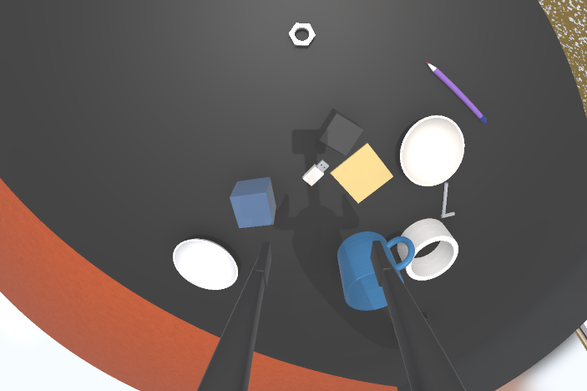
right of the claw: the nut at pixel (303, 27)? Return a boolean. False
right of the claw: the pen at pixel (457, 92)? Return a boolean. True
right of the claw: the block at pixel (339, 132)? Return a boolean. True
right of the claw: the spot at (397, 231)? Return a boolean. True
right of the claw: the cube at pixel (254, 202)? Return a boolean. False
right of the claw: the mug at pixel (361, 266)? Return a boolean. True
